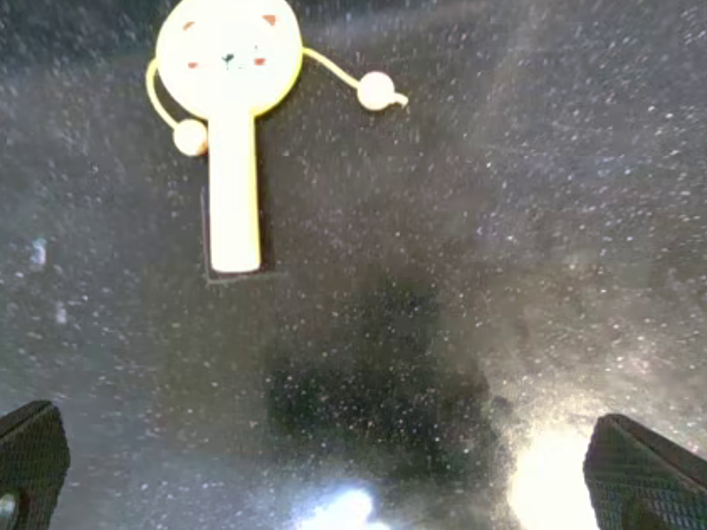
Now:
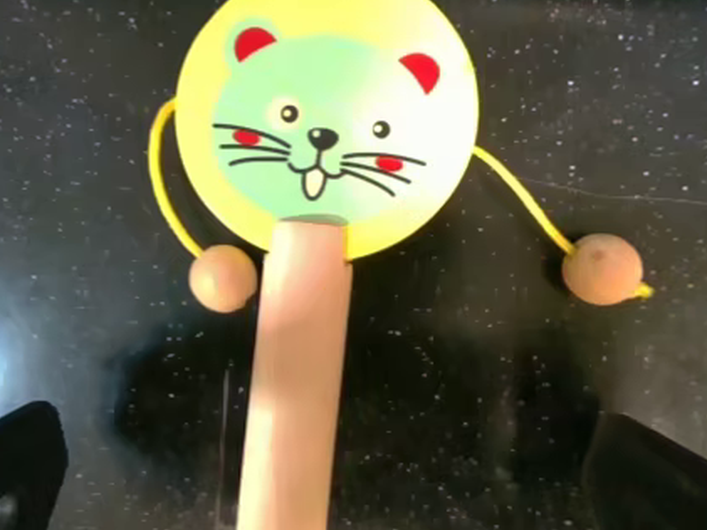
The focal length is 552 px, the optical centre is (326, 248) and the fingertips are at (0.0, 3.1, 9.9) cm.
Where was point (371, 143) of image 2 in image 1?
[250, 55]
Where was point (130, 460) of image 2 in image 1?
[155, 256]
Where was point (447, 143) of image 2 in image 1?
[286, 47]
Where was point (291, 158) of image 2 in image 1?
[215, 70]
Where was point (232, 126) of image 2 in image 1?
[186, 63]
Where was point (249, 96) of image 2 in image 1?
[191, 47]
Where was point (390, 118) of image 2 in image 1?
[257, 42]
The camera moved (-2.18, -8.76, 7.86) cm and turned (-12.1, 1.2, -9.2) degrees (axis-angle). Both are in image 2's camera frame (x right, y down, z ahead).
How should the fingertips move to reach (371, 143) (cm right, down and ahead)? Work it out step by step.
Same point in image 1: (250, 55)
Lens distortion: small
With the camera's turn undone = (250, 55) rotated by (12.1, -1.2, 9.2) degrees = (275, -101)
Disparity in y = -101 - 143 = -244 px
Pixels from centre = -101 - 248 = -349 px
Depth = (focal length * move down - pixels from centre * move ahead) / disparity = (552 * (-8.76) - (-349) * 7.86) / (-244) = (-4835.52 - (-2743.14)) / (-244) = -2092.38 / (-244) = 8.6 cm
Right of the camera = (x - centre x) * depth / focal length = (371 - 326) * 8.6 / 552 = 0.7 cm
Down from the camera = (y - centre y) * depth / focal length = (143 - 248) * 8.6 / 552 = -1.6 cm
From the fingertips = (right, down, depth) - fingertips = (0.7, -1.6, 8.6) - (0.0, 3.1, 9.9) = (0.7, -4.7, -1.3) cm
Between the fingers? no
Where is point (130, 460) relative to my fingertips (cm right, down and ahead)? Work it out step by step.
Same point in image 1: (155, 256)
Lens distortion: small
With the camera's turn undone = (155, 256) rotated by (12.1, -1.2, 9.2) degrees = (148, 109)
Disparity in y = 109 - 460 = -351 px
Pixels from centre = 109 - 248 = -139 px
Depth = (focal length * move down - pixels from centre * move ahead) / disparity = (552 * (-8.76) - (-139) * 7.86) / (-351) = (-4835.52 - (-1092.54)) / (-351) = -3742.98 / (-351) = 10.7 cm
Right of the camera = (x - centre x) * depth / focal length = (130 - 326) * 10.7 / 552 = -3.8 cm
Down from the camera = (y - centre y) * depth / focal length = (460 - 248) * 10.7 / 552 = 4.1 cm
From the fingertips = (right, down, depth) - fingertips = (-3.8, 4.1, 10.7) - (0.0, 3.1, 9.9) = (-3.8, 1.0, 0.8) cm
Between the fingers? maybe
